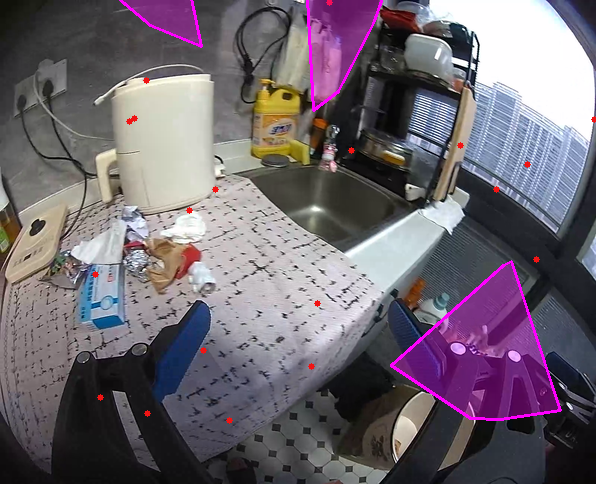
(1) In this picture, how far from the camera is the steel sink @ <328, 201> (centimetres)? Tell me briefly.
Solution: The steel sink @ <328, 201> sits about 70.7 centimeters away.
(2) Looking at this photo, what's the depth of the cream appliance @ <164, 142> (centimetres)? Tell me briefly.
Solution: 31.1 centimeters, roughly.
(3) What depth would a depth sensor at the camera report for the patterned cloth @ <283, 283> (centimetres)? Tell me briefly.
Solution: Approximately 30.1 centimeters.
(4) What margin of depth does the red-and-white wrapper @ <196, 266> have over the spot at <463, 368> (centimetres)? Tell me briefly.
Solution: By about 22.1 centimeters.
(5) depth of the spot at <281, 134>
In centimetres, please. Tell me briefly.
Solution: Estimated at 64.5 centimeters.
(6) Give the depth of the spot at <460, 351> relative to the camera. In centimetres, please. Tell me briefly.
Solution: 6.3 centimeters, roughly.
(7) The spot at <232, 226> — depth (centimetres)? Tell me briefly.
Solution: About 38.8 centimeters.
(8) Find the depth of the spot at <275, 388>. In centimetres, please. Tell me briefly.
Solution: About 21.8 centimeters.
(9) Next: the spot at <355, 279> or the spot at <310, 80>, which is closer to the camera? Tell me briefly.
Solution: The spot at <355, 279> is closer to the camera.
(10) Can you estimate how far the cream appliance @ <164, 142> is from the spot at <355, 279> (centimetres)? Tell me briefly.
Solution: Close to 37.5 centimeters.
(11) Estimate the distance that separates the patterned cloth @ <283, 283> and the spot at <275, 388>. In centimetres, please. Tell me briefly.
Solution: Best guess: 13.8 centimeters.
